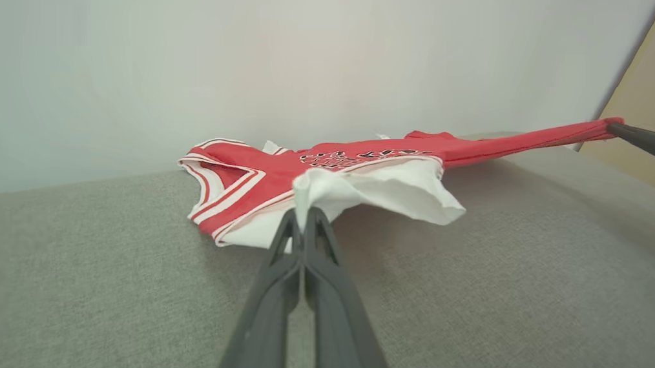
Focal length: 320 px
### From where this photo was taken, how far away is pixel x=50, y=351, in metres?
0.148m.

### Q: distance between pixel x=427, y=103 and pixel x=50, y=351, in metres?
0.791m.

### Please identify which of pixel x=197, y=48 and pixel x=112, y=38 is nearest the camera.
Pixel x=112, y=38.

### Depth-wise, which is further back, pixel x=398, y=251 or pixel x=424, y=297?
Pixel x=398, y=251.

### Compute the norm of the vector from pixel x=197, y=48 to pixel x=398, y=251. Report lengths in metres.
0.417m.

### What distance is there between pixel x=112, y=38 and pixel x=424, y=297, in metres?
0.487m.

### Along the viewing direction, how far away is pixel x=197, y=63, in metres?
0.476m.

